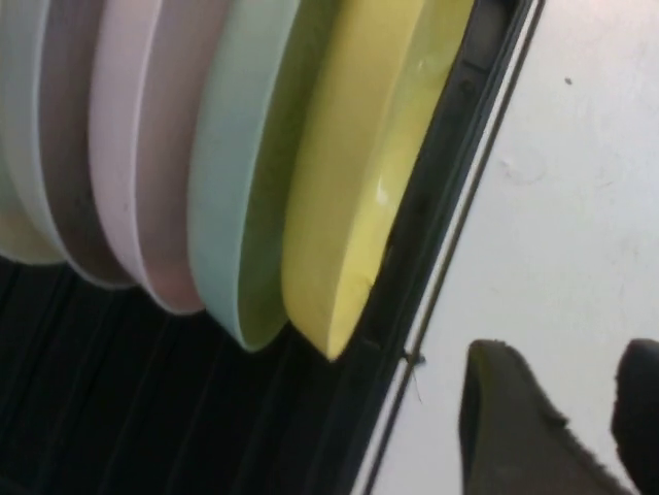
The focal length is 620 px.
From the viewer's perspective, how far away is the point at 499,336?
1.042ft
